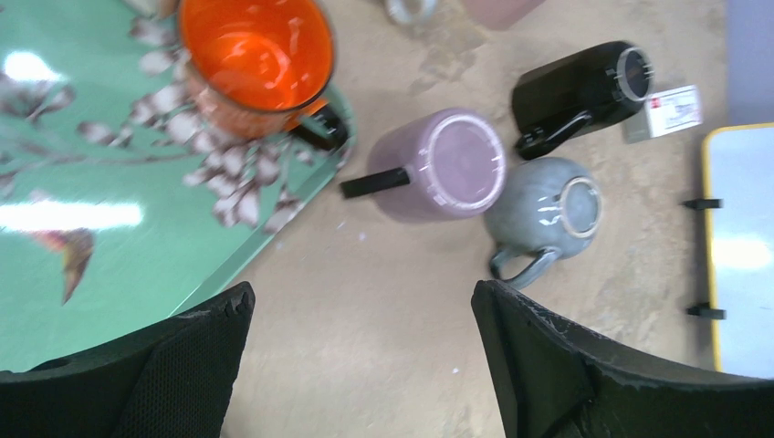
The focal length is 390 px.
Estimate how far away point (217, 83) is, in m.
0.286
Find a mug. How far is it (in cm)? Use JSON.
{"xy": [436, 161], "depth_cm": 27.7}
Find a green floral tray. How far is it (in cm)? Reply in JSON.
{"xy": [146, 200], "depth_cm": 26.8}
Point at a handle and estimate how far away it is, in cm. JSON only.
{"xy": [391, 178], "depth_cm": 27.8}
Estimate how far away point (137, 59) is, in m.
0.266
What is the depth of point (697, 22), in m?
0.583
